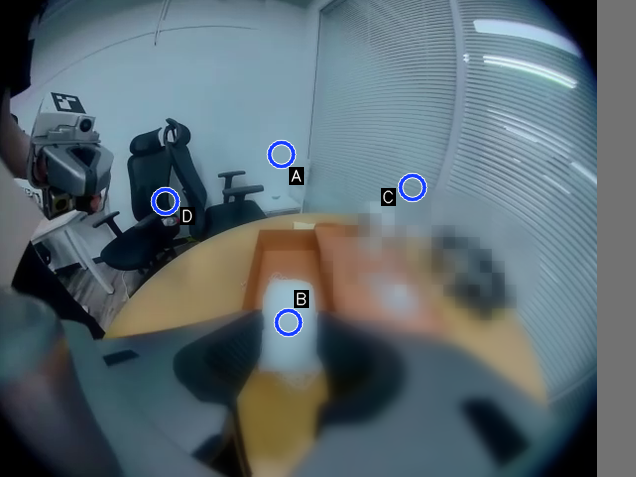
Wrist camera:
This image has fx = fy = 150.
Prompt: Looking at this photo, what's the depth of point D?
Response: Approximately 84.2 centimetres.

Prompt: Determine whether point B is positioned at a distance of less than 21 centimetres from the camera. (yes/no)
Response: Yes.

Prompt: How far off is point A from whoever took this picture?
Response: Approximately 138.6 centimetres.

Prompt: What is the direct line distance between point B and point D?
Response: Approximately 124.9 centimetres.

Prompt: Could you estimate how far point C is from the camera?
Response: Approximately 60.3 centimetres.

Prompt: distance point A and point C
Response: Approximately 122.4 centimetres.

